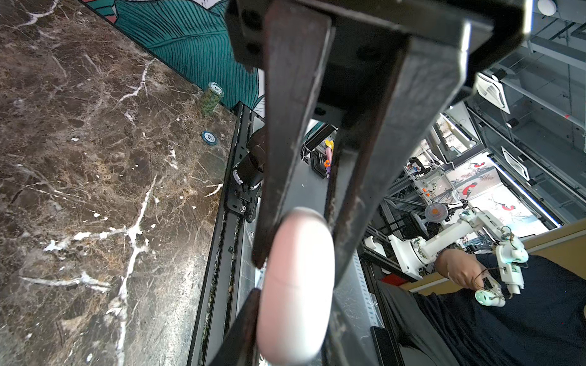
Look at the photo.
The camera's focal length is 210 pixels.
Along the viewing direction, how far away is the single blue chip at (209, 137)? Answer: 49.6 cm.
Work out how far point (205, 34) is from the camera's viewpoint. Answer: 55.9 cm.
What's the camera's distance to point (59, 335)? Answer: 20.3 cm.
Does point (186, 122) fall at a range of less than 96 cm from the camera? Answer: Yes.
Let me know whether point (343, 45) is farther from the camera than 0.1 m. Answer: No.
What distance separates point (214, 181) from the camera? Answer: 44.2 cm.
